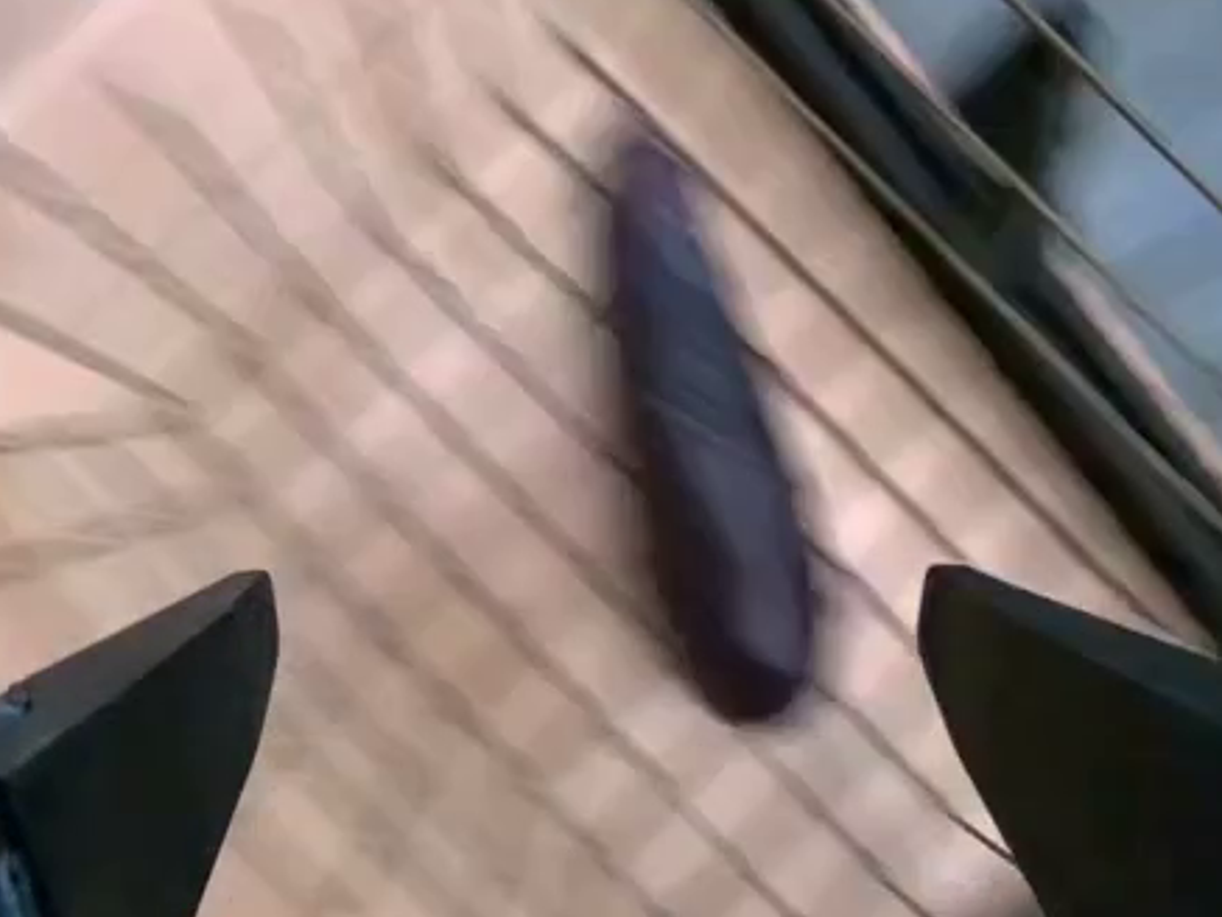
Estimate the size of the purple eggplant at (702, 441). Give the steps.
Physical size ≈ 15.4 cm
Endpoints: (629, 135), (768, 717)
Apparent size = √((768 - 629)² + (717 - 135)²) = 598 px
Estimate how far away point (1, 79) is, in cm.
25.7
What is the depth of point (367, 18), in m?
0.259
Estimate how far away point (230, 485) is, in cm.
25.0
